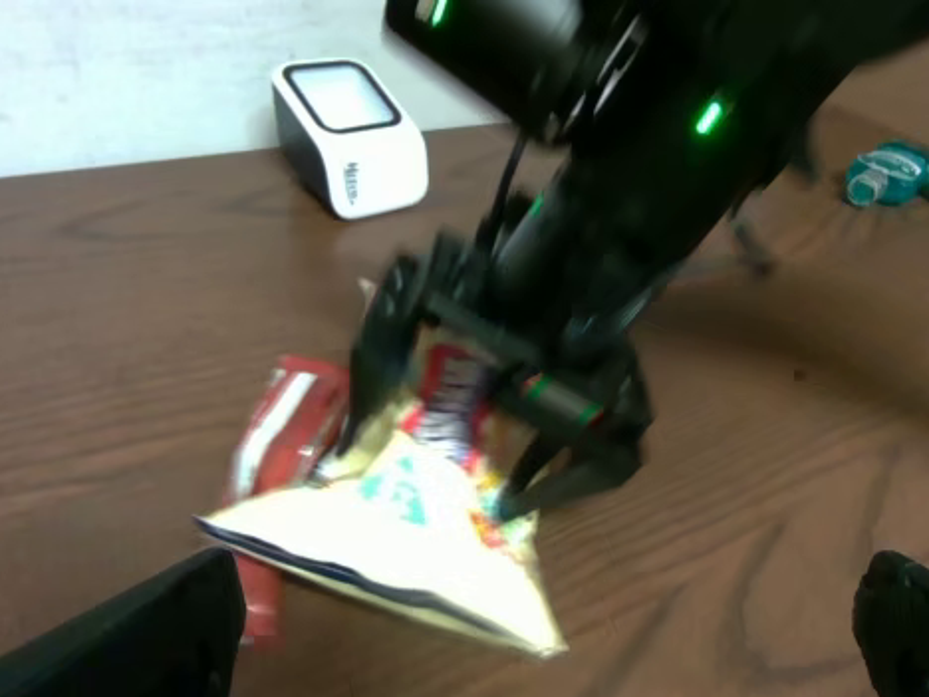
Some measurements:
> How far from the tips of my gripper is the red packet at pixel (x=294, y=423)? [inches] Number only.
10.4
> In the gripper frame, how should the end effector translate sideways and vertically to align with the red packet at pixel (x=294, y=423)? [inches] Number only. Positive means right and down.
(-5.0, 4.0)
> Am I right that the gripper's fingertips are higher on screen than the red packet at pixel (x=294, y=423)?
no
